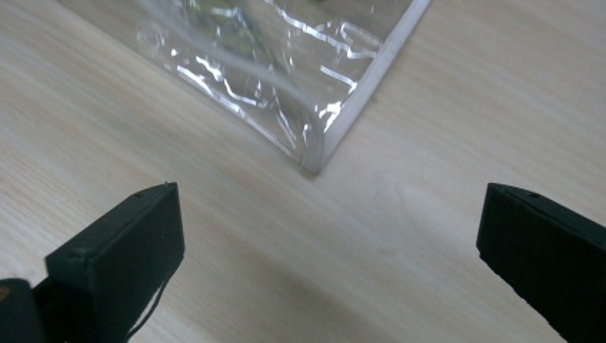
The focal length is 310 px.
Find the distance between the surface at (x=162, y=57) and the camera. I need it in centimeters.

18.3 cm

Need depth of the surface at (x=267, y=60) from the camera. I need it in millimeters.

191 mm

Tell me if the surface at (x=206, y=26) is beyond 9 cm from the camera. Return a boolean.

true

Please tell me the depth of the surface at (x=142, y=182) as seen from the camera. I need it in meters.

0.156 m

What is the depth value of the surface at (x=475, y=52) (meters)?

0.216 m

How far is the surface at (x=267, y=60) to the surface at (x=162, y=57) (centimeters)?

6.2 cm

